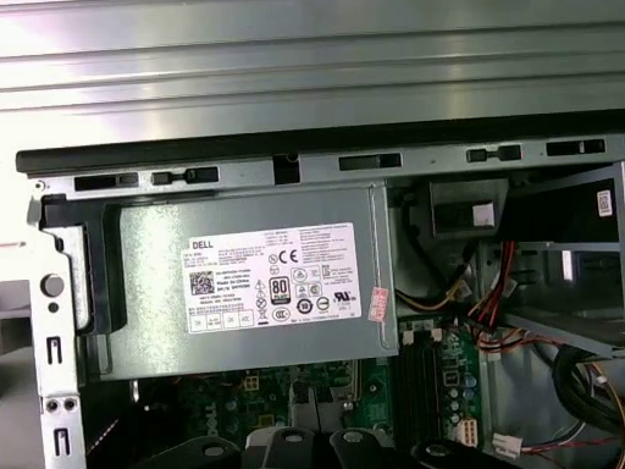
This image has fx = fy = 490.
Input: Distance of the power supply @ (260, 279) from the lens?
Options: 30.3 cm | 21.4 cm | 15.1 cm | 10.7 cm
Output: 21.4 cm
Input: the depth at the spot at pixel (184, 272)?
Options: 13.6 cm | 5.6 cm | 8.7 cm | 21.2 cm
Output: 21.2 cm
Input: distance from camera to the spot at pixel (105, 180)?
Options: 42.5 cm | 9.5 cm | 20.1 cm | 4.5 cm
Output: 20.1 cm
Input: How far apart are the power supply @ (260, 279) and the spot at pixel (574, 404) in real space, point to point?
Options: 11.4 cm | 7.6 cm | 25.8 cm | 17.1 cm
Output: 25.8 cm
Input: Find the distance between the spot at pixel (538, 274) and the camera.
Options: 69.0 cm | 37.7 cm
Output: 37.7 cm
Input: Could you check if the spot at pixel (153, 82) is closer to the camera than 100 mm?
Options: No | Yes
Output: No
